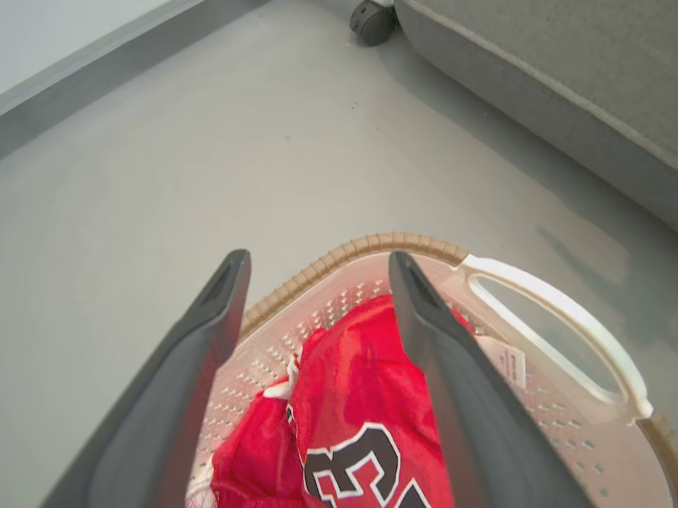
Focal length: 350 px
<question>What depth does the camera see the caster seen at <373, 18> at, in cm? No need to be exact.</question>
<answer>45</answer>
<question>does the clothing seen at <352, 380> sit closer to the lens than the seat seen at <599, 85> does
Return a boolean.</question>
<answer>true</answer>
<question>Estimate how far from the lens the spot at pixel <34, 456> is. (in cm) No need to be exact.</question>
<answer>27</answer>
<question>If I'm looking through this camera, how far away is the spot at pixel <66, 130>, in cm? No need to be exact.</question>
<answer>40</answer>
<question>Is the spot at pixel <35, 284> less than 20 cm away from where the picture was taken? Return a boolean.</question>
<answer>false</answer>
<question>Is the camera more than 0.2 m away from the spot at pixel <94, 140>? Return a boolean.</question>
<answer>true</answer>
